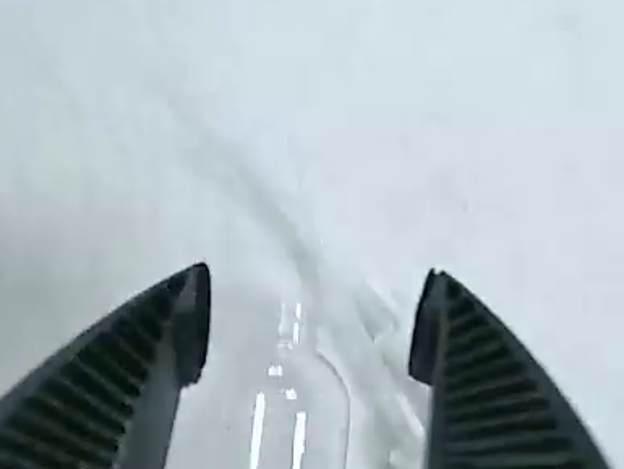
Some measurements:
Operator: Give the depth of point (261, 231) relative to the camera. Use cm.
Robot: 25.8
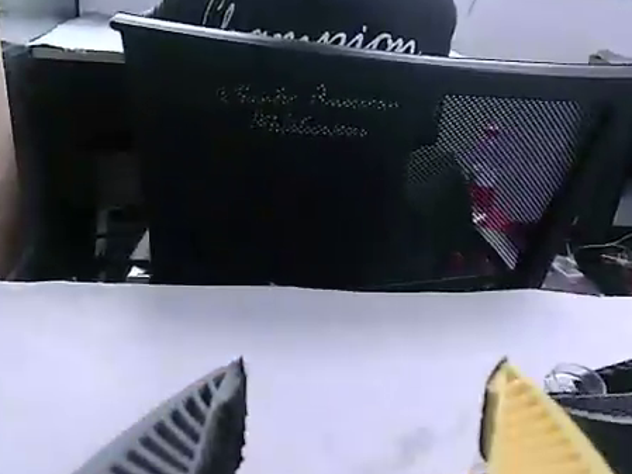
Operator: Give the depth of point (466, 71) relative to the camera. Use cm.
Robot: 51.1
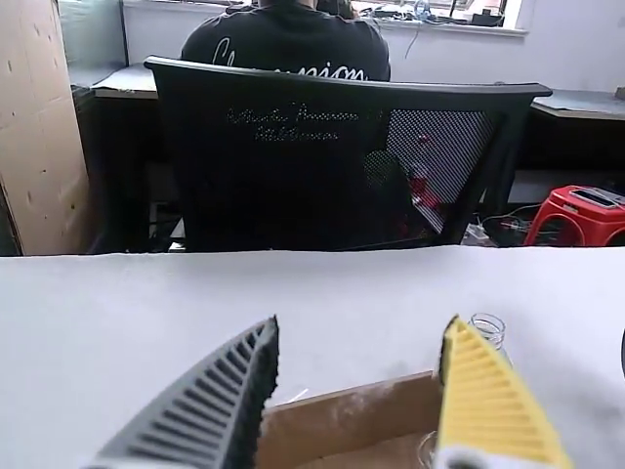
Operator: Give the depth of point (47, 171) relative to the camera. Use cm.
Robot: 110.3
